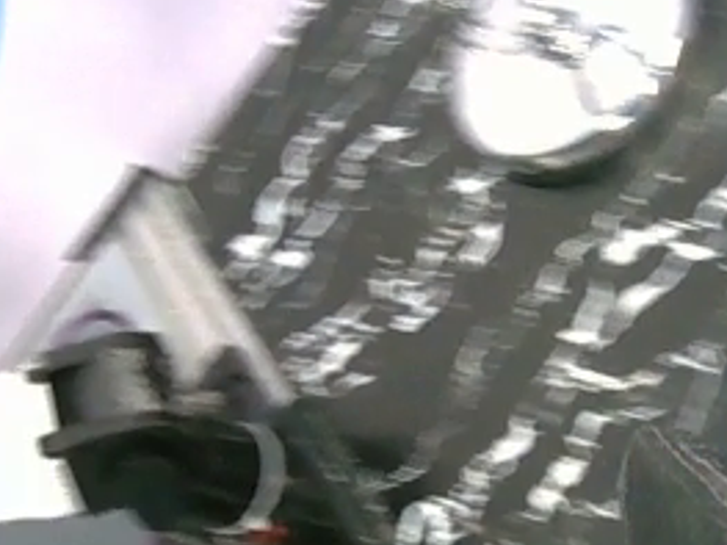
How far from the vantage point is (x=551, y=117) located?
0.552 meters

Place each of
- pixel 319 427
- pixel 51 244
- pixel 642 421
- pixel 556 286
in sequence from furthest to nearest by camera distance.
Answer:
1. pixel 51 244
2. pixel 319 427
3. pixel 556 286
4. pixel 642 421

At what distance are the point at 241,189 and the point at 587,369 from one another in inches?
12.67

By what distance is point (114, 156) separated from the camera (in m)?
0.822

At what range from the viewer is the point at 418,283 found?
1.984 ft

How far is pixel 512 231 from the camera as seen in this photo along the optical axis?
1.874 feet

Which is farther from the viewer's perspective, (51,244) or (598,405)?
(51,244)

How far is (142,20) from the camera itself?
0.770m

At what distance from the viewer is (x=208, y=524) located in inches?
23.34

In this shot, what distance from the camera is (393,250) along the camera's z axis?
62.6 centimetres

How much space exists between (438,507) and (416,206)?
178 millimetres

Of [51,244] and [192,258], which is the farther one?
[51,244]

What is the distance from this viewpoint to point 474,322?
56.7 cm

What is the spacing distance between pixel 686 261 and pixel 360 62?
292 mm

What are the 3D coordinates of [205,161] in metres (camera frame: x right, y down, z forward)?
(-0.114, -0.079, 0.793)

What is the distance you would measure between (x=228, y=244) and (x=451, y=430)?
0.252 meters

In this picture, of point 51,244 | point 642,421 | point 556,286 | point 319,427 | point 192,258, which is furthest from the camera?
point 51,244

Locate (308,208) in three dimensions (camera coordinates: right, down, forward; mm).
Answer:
(-35, -40, 693)

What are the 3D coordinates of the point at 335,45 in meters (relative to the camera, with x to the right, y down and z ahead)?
(-0.019, -0.151, 0.733)

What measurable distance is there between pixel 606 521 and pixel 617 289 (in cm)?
11.0

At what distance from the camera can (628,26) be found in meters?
0.538

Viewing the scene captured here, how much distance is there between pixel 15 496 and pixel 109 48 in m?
0.371

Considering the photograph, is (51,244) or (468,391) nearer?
(468,391)
